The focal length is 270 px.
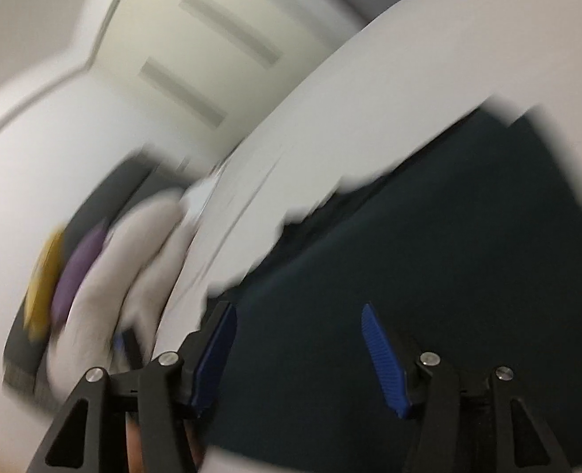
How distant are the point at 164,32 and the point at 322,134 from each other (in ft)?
7.67

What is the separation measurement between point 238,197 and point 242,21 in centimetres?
191.7

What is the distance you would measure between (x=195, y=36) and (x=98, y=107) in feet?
3.81

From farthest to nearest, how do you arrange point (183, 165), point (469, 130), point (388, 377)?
1. point (183, 165)
2. point (469, 130)
3. point (388, 377)

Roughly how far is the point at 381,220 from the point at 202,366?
0.20m

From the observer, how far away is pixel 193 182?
2087 millimetres

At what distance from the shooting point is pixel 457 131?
0.712 ft

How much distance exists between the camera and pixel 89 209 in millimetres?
1433

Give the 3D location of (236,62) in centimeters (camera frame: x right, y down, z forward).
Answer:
(-49.8, -154.5, 200.0)

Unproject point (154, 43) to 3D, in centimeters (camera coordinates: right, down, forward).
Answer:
(-128.3, -177.9, 178.6)

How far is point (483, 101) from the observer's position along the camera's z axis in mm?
207

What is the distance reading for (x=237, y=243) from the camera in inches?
23.00

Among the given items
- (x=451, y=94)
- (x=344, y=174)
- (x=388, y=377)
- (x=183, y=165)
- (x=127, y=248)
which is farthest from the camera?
(x=183, y=165)

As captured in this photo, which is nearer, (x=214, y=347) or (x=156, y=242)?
(x=214, y=347)

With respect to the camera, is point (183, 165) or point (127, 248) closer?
point (127, 248)

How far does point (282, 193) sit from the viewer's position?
1.769 feet

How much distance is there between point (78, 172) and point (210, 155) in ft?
4.79

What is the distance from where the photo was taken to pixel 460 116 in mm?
227

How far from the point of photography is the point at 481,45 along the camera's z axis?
246 millimetres

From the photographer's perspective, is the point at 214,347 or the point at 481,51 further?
the point at 481,51

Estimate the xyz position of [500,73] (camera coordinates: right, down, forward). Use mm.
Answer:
(244, -189, 198)

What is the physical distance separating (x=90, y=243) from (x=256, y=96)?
199.9 centimetres

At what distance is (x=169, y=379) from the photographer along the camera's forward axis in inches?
2.55
